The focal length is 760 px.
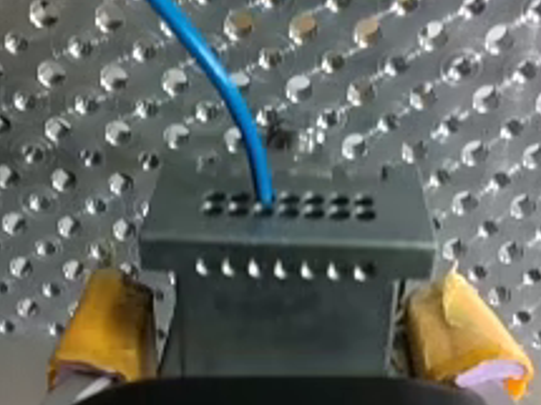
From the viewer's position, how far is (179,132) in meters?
0.256

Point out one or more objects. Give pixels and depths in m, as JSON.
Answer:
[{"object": "connector", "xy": [288, 237], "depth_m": 0.113}]

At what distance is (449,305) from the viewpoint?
0.401ft

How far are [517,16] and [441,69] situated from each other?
0.027 m

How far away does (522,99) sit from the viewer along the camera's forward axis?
245mm

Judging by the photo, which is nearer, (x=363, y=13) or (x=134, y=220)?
(x=363, y=13)

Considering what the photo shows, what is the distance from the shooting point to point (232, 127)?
25.4 cm

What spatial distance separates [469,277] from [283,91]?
10.3 cm

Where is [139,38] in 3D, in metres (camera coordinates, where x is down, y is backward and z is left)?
(-0.052, -0.238, 0.041)

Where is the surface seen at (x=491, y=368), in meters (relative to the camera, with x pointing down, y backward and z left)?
(0.024, -0.112, -0.033)

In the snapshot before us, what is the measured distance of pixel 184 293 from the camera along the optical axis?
4.66 inches

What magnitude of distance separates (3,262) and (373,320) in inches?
8.17

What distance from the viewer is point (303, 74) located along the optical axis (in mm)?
243

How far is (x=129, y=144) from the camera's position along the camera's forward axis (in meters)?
0.259

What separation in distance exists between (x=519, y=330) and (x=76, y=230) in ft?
0.571

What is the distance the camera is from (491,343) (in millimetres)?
114

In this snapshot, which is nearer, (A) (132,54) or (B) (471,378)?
(B) (471,378)

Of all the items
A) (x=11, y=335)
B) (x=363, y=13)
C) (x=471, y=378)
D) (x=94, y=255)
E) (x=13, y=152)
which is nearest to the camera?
(x=471, y=378)
